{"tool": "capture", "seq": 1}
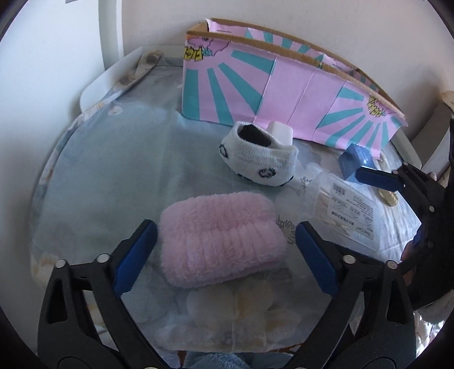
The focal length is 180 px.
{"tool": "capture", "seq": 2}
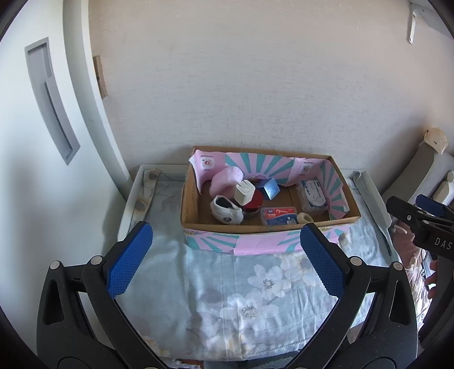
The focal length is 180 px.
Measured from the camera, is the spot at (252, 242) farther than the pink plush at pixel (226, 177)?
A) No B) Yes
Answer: A
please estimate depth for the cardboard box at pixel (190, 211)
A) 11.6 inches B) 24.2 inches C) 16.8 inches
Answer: A
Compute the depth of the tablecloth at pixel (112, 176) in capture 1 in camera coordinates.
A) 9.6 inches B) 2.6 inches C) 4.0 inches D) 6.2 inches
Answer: D
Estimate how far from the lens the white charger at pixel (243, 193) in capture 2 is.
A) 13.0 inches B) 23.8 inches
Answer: A
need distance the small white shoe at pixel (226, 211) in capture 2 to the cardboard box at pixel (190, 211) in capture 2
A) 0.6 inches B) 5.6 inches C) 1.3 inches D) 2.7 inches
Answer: D
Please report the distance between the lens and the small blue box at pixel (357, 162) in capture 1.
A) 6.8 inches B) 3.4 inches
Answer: A
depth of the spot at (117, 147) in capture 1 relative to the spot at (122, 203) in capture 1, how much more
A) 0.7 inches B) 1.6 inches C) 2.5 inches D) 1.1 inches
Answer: D
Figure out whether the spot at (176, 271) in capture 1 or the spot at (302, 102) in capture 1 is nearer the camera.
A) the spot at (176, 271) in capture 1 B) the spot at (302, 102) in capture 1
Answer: A
